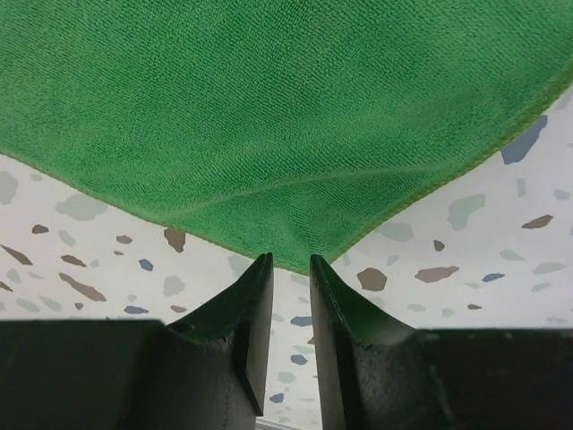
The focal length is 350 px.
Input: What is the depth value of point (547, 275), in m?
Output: approx. 0.190 m
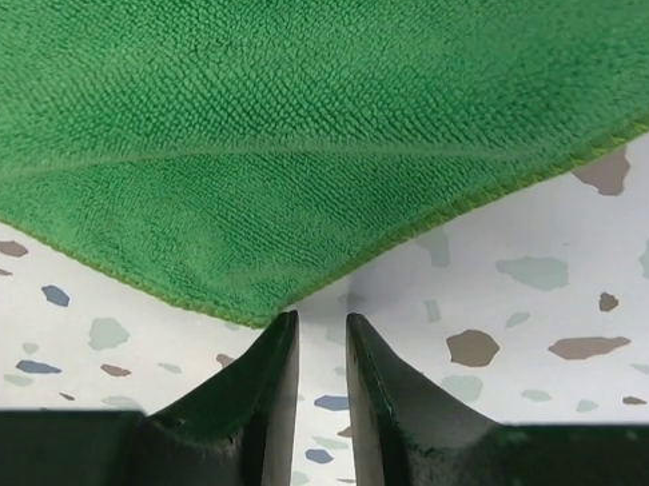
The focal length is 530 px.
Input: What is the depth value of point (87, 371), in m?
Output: approx. 0.187 m
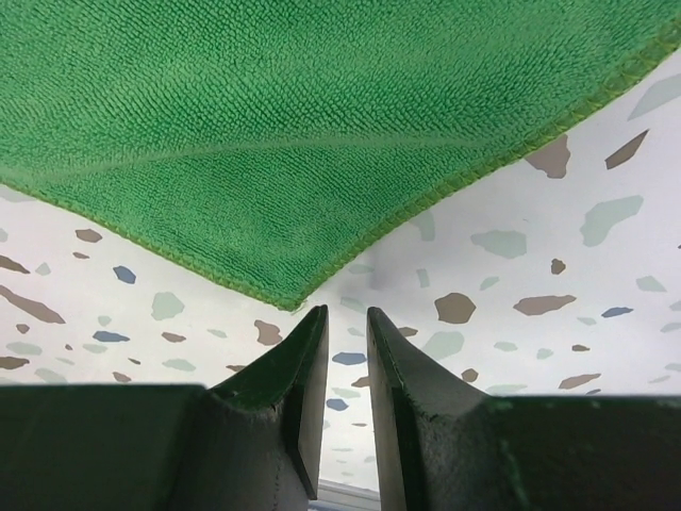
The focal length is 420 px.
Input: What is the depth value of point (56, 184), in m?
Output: approx. 0.112 m
